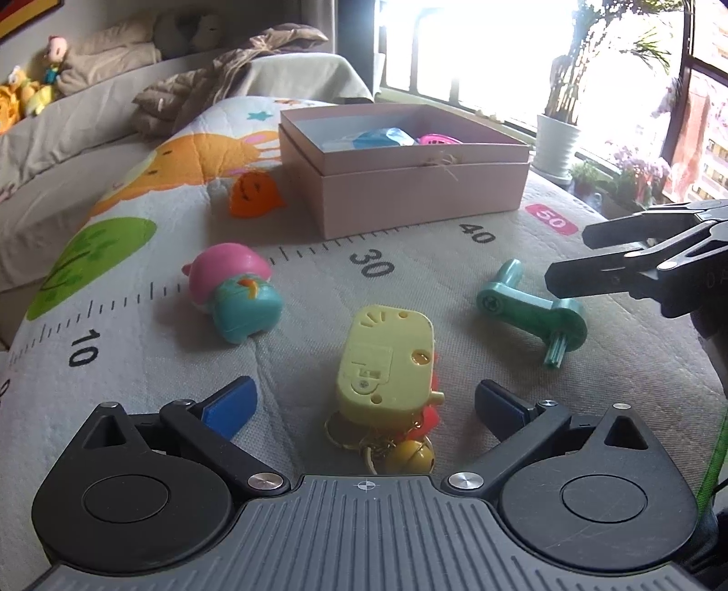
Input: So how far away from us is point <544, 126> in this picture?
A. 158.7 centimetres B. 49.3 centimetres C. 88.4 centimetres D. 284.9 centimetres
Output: A
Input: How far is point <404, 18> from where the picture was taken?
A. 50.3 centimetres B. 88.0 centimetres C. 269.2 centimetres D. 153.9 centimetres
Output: C
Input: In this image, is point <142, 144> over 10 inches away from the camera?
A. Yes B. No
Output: A
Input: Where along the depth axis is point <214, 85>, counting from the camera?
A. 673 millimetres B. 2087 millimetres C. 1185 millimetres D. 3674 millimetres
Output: A
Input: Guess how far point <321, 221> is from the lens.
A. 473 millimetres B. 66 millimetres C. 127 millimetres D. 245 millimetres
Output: D
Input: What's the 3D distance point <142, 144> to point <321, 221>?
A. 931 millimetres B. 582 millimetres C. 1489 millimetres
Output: A
